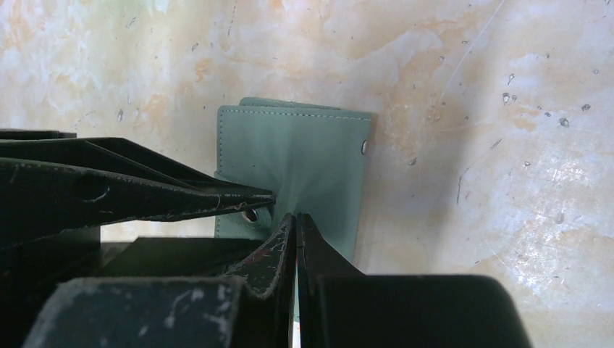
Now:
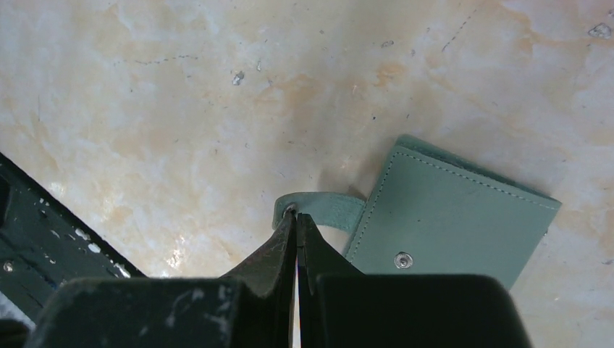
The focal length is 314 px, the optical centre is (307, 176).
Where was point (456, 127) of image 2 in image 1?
[257, 89]
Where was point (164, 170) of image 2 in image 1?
hidden
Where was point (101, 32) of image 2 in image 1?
[43, 117]
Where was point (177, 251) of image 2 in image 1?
hidden
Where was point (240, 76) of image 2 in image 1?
[120, 113]
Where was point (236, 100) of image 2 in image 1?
[123, 132]
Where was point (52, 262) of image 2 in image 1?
hidden
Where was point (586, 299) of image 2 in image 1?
[411, 206]
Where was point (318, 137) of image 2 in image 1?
[176, 139]
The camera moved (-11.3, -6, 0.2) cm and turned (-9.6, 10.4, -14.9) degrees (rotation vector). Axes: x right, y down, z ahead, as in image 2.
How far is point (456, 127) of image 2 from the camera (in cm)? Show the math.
Same point in image 1: (257, 89)
Lens distortion: small
Without the rotation = (257, 89) rotated by (9.6, -10.4, 14.9) degrees = (226, 5)
Parallax in x = 226 - 456 = -230 px
Pixels from centre = 226 - 307 = -81 px
Depth = (focal length * move right - pixels from centre * move ahead) / parallax = (314 * (-11.3) - (-81) * 0.2) / (-230) = (-3548.2 - (-16.2)) / (-230) = -3532 / (-230) = 15.4 cm
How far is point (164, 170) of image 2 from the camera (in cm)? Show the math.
Same point in image 1: hidden, so can't triangulate
Estimated depth ~ 21.4 cm
